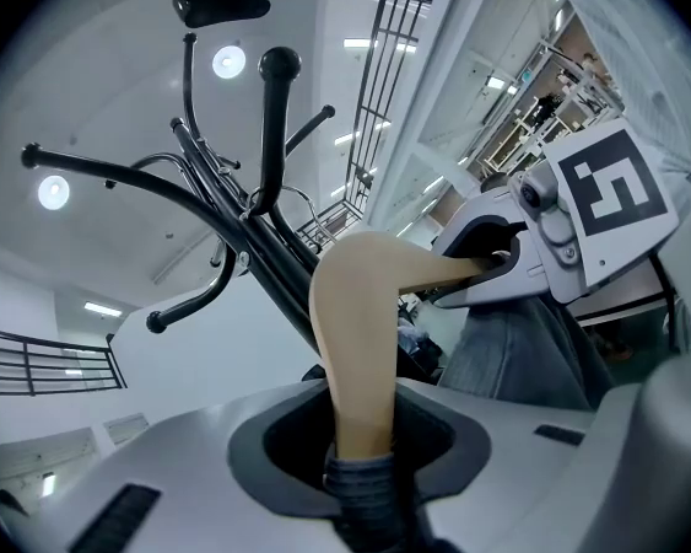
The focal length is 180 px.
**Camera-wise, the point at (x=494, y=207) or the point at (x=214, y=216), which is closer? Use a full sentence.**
Between the point at (x=494, y=207) and the point at (x=214, y=216), the one that comes first in depth is the point at (x=494, y=207).

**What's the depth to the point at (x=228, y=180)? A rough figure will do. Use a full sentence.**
The point at (x=228, y=180) appears at a camera distance of 16 cm.

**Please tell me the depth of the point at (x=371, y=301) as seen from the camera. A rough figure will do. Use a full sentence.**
Seen from the camera, the point at (x=371, y=301) lies at a depth of 10 cm.

